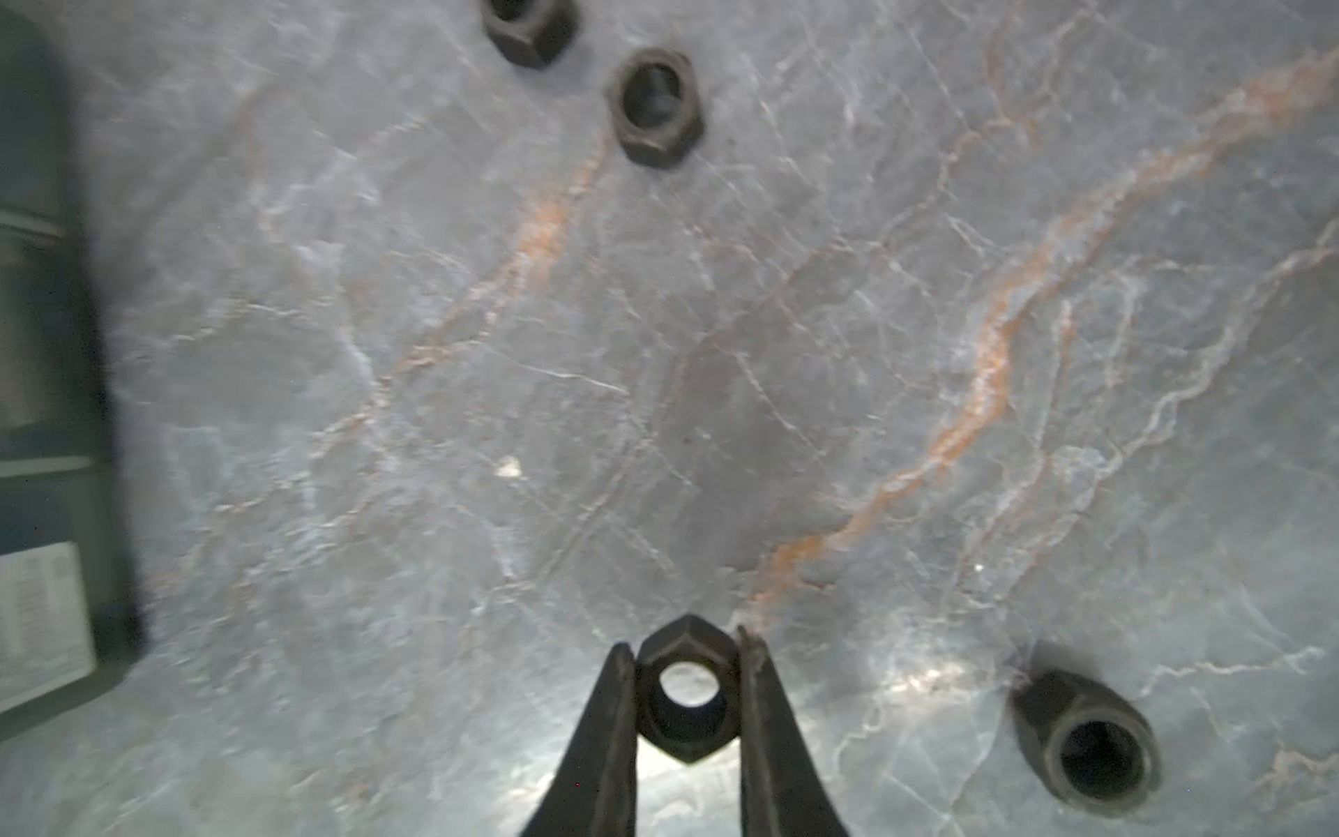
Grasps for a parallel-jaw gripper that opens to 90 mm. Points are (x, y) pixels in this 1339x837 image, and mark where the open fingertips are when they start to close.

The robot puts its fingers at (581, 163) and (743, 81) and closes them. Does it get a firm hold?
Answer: Yes

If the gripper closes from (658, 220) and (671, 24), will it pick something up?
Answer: Yes

